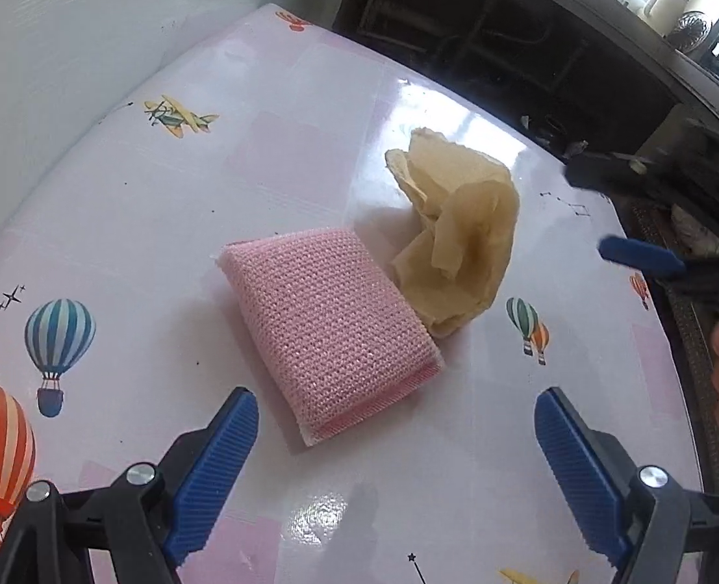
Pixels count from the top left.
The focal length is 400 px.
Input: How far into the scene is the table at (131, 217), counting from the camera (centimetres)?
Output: It's roughly 21.6 centimetres from the lens.
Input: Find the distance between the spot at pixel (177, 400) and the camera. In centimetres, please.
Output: Depth: 17.1 centimetres.
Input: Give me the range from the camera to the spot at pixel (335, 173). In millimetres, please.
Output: 302 millimetres or so.
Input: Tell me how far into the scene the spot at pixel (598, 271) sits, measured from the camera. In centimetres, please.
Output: 35.9 centimetres from the camera.
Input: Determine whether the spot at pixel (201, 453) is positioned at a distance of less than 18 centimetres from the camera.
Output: Yes.
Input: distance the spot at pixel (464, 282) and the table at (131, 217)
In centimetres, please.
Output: About 21.5 centimetres, straight-line.
